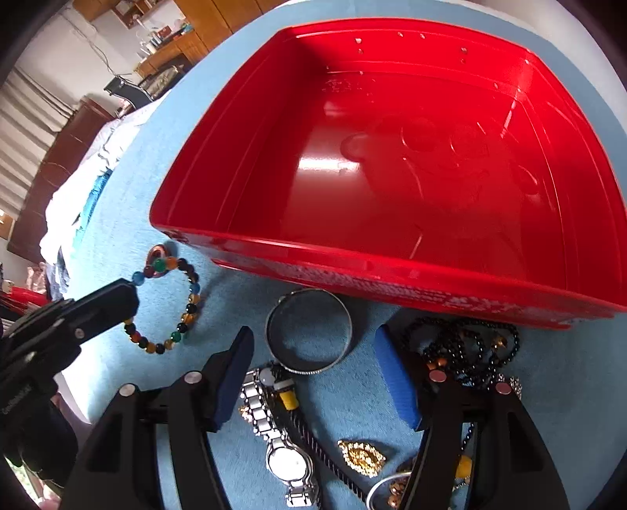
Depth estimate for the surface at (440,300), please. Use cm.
8.7
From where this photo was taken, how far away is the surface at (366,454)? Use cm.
9.8
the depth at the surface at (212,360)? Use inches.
3.4
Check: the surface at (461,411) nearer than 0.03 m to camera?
No.
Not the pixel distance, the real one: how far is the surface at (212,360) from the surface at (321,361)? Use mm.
58
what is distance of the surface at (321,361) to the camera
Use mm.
121
